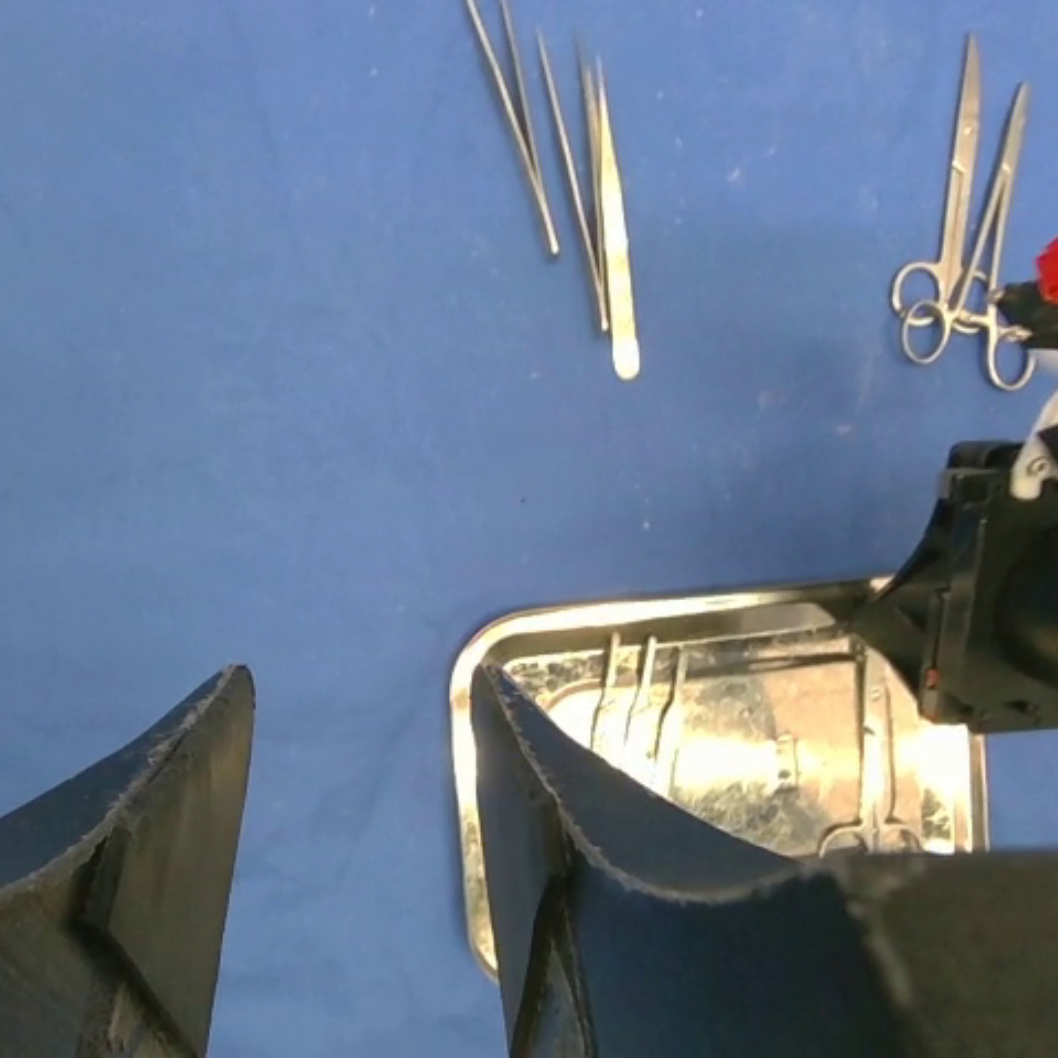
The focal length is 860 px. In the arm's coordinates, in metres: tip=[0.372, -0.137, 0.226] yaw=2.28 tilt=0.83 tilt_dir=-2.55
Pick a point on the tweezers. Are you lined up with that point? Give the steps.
Tweezers: pixel (613, 241)
Spot straight below the gripper: (322, 585)
Gap right in the picture ~ 0.123 m
Gap up in the picture ~ 0.146 m
Picture right, in the arm's axes = (cos(yaw), sin(yaw)) = (cos(2.28), sin(2.28)) = (-0.651, 0.759)
Picture up, in the arm's axes = (-sin(yaw), cos(yaw)) = (-0.759, -0.651)
Move = gap right * picture right + gap up * picture up = 0.123 * (-0.651, 0.759) + 0.146 * (-0.759, -0.651) = (-0.191, -0.002) m
Target = tip + move = (0.372, -0.137) + (-0.191, -0.002) = (0.181, -0.139) m
Distance to move = sqrt((-0.191)**2 + (-0.002)**2) = 0.191 m
Lined up (within 0.02 m)? 0.191 >= 0.02, so no
